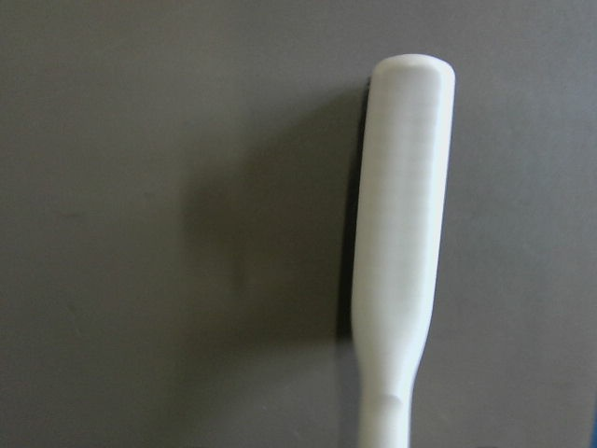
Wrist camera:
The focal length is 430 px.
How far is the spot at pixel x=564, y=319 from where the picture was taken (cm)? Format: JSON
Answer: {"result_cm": 26.4}
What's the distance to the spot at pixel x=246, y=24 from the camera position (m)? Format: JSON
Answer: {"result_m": 0.263}
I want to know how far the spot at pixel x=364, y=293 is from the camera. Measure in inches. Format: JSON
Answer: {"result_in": 8.3}
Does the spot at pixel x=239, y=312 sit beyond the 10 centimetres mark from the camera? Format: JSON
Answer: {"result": true}
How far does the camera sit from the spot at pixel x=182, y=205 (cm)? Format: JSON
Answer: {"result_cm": 27.0}
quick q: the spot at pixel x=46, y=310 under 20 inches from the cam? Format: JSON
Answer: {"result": true}
